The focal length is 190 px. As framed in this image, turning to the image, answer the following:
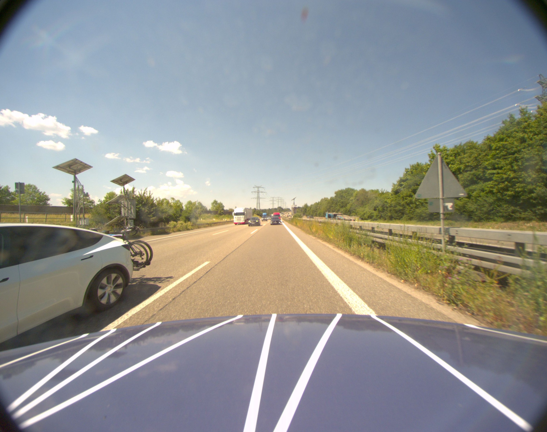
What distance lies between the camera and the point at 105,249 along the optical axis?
375 cm

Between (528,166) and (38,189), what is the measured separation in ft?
330

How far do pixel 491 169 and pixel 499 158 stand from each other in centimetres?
192

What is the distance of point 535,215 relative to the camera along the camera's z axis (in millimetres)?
20195

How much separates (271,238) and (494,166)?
30.6 meters

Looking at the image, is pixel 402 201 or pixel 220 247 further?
pixel 402 201

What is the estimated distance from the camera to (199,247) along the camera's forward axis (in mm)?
11346

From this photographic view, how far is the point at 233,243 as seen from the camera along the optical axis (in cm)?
1260

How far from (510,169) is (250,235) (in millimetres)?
29998

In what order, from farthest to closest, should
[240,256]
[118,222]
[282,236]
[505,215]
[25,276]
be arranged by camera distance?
[505,215]
[118,222]
[282,236]
[240,256]
[25,276]

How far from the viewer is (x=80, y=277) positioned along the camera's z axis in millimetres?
3003

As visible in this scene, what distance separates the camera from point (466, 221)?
27.1 meters

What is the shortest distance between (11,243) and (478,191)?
38013 millimetres

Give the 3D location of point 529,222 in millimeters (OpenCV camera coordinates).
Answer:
(27139, 481, 20474)

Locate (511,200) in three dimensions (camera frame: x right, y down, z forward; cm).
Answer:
(2673, -199, 2172)

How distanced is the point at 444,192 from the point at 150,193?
31.8 m

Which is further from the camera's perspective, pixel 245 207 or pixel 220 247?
pixel 245 207

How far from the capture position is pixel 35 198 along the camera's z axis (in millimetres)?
52331

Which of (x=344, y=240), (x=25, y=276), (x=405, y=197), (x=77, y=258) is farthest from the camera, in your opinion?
(x=405, y=197)

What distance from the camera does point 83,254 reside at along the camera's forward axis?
10.4 feet

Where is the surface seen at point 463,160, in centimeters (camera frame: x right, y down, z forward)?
(2847, -859, 2887)

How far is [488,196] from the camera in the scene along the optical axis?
24.2 metres

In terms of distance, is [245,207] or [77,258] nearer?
[77,258]
